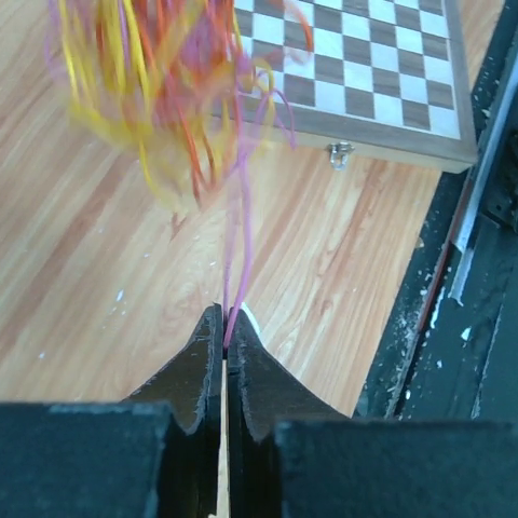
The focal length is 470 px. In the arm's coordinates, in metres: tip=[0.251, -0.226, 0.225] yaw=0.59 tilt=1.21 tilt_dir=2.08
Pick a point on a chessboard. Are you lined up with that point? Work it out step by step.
Chessboard: pixel (375, 91)
Going straight down, the gripper lands at: (163, 372)
Gap right in the picture ≈ 0.188 m
Gap up in the picture ≈ 0.268 m
Picture right, in the arm's axes = (cos(yaw), sin(yaw)) = (cos(0.59), sin(0.59)) = (0.831, 0.556)
Picture up, in the arm's axes = (-sin(yaw), cos(yaw)) = (-0.556, 0.831)
Move = gap right * picture right + gap up * picture up = 0.188 * (0.831, 0.556) + 0.268 * (-0.556, 0.831) = (0.007, 0.327) m
Target = tip + move = (0.251, -0.226) + (0.007, 0.327) = (0.258, 0.101) m
Length of the move = sqrt(0.007^2 + 0.327^2) = 0.327 m
Lined up (within 0.02 m)? 0.327 >= 0.02, so no
